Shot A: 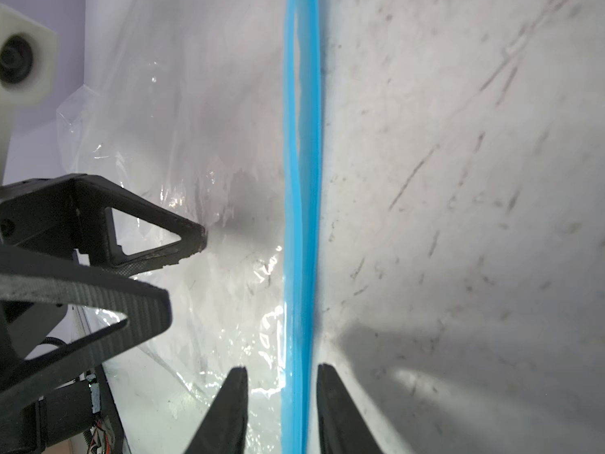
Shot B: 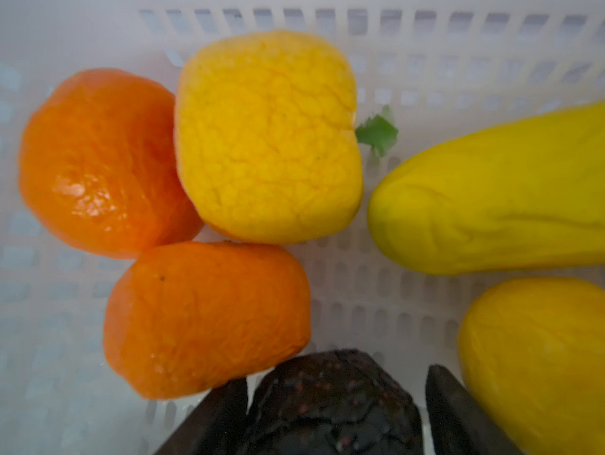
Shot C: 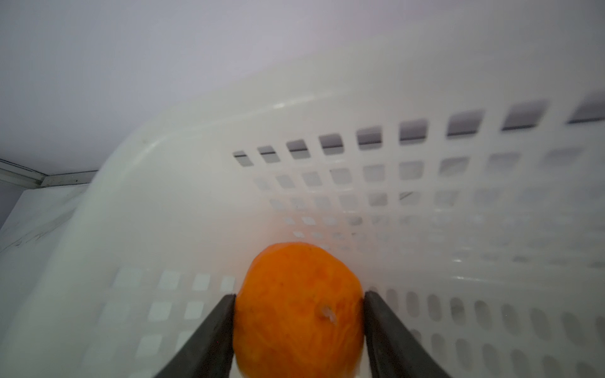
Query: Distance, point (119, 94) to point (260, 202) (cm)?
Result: 17.7 centimetres
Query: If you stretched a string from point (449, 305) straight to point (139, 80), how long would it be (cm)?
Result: 23.9 centimetres
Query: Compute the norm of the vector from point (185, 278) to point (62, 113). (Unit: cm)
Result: 26.3 centimetres
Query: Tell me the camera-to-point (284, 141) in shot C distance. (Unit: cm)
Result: 6.6 centimetres
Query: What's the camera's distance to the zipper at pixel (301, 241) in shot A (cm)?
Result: 11.4 centimetres
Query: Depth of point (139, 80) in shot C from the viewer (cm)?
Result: 16.0 centimetres
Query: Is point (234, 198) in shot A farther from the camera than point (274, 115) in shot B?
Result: Yes
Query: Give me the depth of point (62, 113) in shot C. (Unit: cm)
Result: 22.2 centimetres
